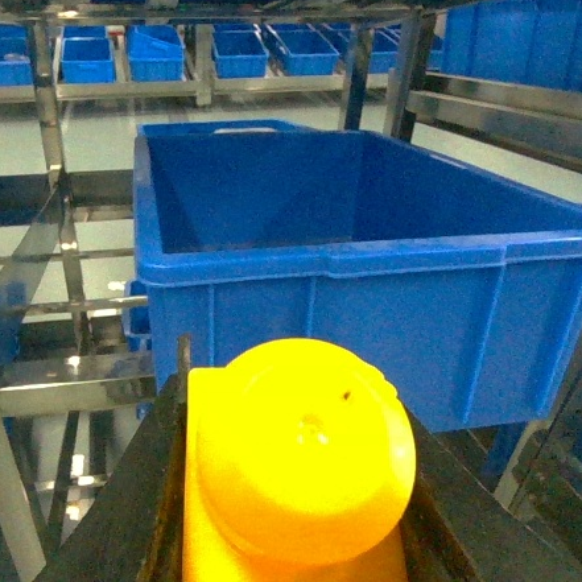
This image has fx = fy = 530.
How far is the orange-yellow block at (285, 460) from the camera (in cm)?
6.9
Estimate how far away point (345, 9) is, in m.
0.83
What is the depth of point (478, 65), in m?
1.08
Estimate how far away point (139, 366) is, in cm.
52.7
